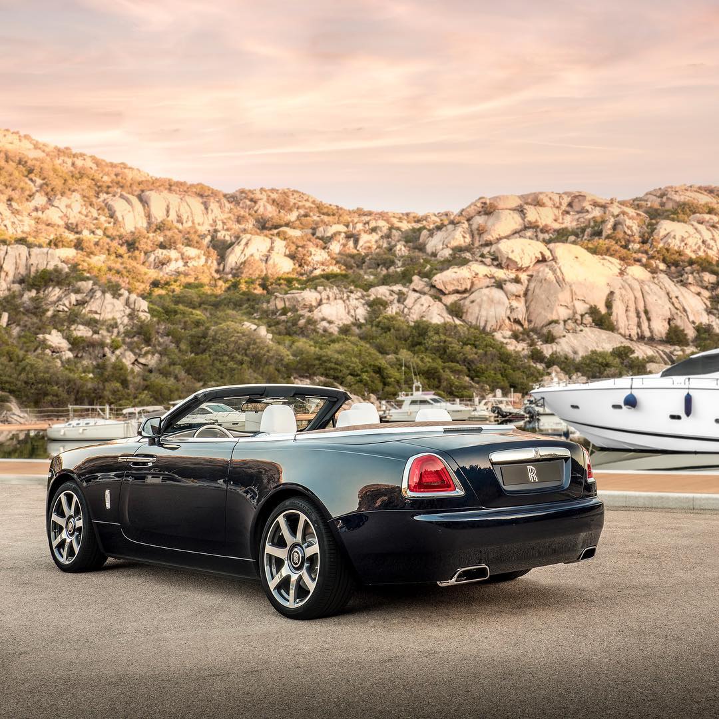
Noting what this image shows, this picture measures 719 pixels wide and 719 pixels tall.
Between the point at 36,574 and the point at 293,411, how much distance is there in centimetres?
234

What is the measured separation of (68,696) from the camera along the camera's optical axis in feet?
12.0

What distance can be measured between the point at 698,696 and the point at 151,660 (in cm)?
243

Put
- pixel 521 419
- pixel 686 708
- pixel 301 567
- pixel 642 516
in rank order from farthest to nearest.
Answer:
pixel 521 419 → pixel 642 516 → pixel 301 567 → pixel 686 708

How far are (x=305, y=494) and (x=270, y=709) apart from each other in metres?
1.70

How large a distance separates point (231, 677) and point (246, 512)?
4.90 feet

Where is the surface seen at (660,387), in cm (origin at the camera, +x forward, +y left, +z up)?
(2650, -897, -82)

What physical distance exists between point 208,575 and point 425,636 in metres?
2.15

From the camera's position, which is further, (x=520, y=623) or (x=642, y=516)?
(x=642, y=516)

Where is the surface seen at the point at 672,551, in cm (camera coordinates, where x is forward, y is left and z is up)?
(716, -252, -155)

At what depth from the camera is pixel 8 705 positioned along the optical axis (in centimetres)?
353

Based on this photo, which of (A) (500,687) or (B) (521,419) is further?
(B) (521,419)

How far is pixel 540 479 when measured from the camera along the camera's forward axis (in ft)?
16.7

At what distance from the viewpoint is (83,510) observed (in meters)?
6.54

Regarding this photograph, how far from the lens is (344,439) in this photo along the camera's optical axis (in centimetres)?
518

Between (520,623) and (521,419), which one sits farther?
(521,419)

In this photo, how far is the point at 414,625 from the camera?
483 cm

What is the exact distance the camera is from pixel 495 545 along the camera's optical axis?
4.77 m

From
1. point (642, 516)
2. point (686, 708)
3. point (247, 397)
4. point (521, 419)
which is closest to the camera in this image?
point (686, 708)

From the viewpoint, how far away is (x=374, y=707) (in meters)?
3.45

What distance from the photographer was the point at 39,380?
7794 cm

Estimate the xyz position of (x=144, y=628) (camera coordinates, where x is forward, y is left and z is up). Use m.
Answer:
(4.86, 1.18, -1.47)

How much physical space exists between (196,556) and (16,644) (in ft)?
4.26
